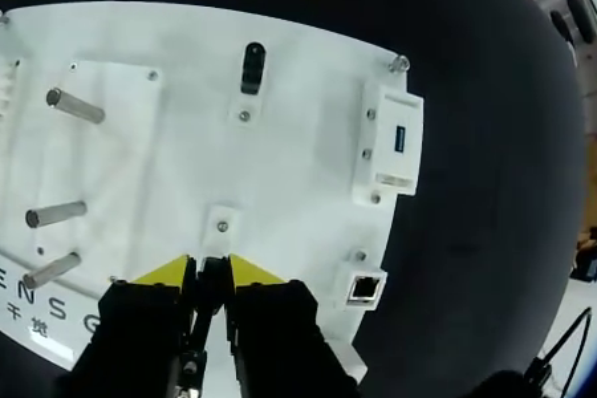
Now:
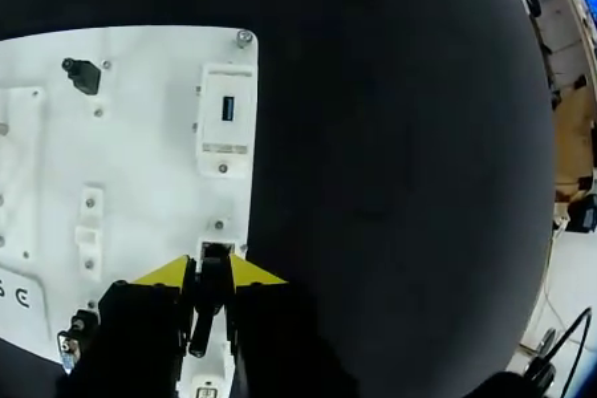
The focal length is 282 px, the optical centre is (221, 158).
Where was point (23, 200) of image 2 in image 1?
[119, 212]
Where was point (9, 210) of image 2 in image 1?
[96, 221]
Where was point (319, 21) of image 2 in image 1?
[447, 59]
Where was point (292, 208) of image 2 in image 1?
[416, 240]
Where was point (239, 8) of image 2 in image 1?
[385, 30]
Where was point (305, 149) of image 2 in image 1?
[434, 184]
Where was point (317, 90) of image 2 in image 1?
[446, 128]
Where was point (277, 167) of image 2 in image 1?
[412, 200]
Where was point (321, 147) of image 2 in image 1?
[445, 184]
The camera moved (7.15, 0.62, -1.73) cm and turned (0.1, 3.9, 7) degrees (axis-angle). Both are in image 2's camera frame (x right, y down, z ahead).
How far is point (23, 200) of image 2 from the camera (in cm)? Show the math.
In image 1: (119, 212)
Lens distortion: too large to triangulate
Depth by eye: about 15.2 cm
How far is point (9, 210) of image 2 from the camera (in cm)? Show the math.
In image 1: (96, 221)
Lens distortion: too large to triangulate
Depth by eye: about 15.2 cm
